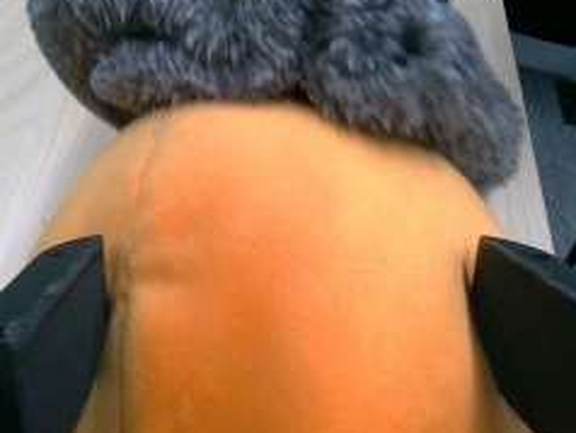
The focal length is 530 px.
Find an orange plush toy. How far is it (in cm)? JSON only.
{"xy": [296, 405], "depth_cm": 7.6}
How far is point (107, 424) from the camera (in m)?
0.083
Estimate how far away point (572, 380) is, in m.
0.072
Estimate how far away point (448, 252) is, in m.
0.094
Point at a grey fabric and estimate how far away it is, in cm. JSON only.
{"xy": [158, 37], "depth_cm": 12.2}
